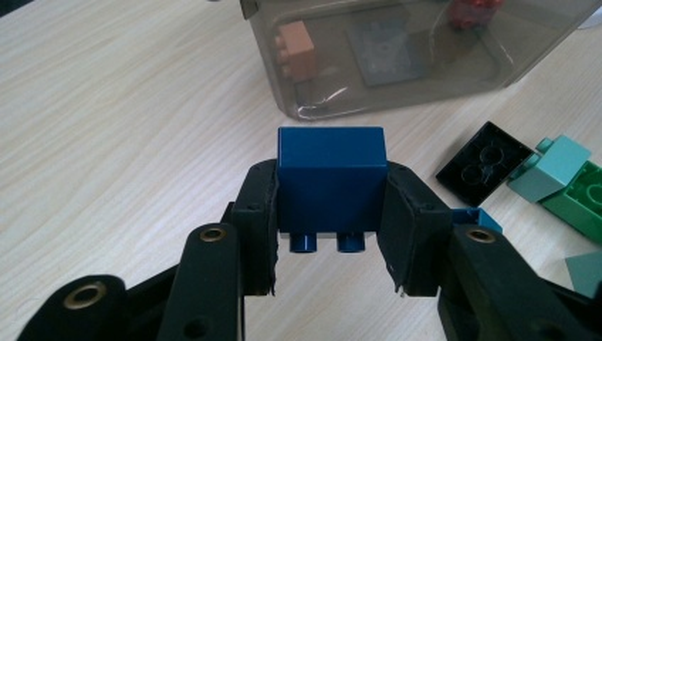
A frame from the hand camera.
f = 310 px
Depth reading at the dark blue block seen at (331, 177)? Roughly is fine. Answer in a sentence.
The depth is 0.09 metres.
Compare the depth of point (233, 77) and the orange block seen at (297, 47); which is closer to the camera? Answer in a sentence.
The orange block seen at (297, 47) is the nearer one.
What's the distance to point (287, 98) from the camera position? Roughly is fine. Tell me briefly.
Maybe 0.21 metres.
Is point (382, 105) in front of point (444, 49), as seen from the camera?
Nope
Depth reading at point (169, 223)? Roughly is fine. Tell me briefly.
0.21 metres.
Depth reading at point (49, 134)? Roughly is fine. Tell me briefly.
0.25 metres or so.
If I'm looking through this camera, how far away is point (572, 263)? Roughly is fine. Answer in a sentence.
The depth is 0.18 metres.
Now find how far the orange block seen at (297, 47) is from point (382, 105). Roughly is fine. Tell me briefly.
About 0.10 metres.
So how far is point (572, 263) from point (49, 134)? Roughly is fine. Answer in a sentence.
That's roughly 0.38 metres.
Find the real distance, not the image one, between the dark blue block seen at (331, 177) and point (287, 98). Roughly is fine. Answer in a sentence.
My estimate is 0.13 metres.
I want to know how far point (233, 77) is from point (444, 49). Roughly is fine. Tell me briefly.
Roughly 0.17 metres in a straight line.
